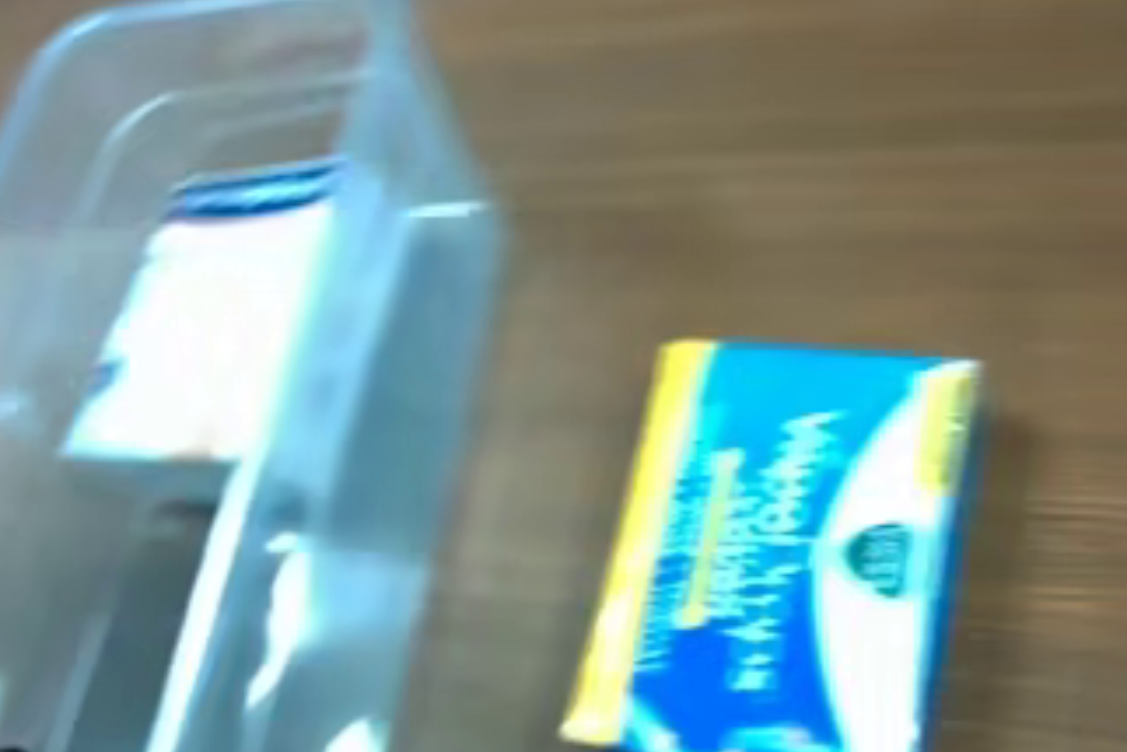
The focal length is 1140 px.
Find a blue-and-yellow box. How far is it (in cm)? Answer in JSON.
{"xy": [761, 662], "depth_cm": 26.6}
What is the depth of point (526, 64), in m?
0.424
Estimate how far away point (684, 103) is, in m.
0.391
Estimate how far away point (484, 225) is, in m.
0.391
